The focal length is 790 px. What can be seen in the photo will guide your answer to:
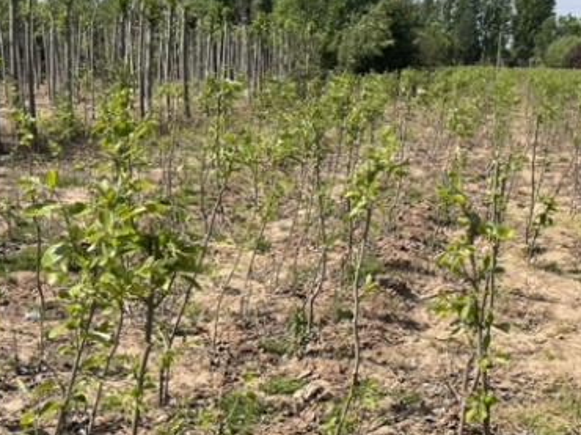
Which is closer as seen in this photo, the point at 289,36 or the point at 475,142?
the point at 475,142

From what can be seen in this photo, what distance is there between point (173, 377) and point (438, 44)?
37.9m

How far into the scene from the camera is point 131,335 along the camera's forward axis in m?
6.71

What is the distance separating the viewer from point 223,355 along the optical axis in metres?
6.36

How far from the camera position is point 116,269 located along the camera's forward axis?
237 cm

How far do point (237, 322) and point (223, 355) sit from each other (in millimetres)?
673

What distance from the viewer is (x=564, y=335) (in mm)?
7106

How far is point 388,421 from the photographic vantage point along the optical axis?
210 inches

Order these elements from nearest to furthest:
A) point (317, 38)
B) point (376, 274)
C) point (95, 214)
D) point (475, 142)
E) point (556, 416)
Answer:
point (95, 214) → point (556, 416) → point (376, 274) → point (475, 142) → point (317, 38)

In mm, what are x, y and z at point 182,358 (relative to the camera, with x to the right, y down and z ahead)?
(-865, 1138, 6286)

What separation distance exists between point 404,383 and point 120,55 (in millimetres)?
24701

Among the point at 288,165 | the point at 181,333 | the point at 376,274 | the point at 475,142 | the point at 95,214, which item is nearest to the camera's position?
the point at 95,214

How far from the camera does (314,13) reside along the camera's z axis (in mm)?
32437

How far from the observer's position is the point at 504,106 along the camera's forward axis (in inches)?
652

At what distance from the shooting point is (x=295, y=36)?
32.3 metres

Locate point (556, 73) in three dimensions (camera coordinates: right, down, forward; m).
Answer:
(12.93, -6.92, 39.20)

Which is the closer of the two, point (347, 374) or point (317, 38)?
point (347, 374)

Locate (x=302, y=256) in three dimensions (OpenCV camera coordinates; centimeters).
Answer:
(14, 46, 915)

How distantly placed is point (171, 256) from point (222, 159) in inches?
149

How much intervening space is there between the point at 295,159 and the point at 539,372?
376cm

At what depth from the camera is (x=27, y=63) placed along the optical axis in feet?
50.7

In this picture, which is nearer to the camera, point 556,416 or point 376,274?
point 556,416

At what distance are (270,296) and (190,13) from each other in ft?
62.0
